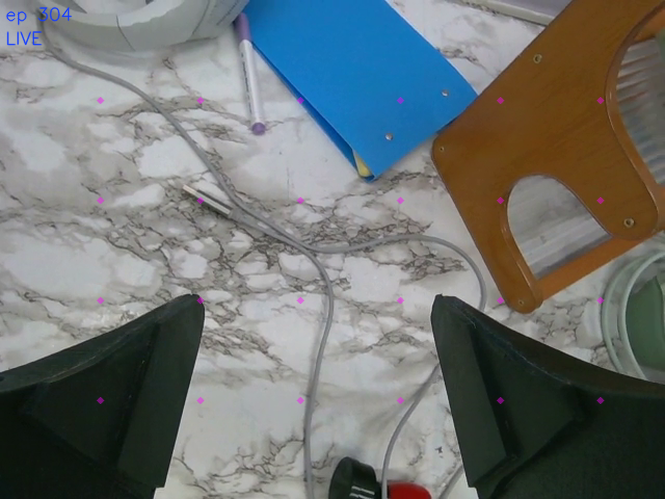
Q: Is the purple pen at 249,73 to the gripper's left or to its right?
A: left
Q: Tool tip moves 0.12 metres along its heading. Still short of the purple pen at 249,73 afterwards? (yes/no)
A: yes
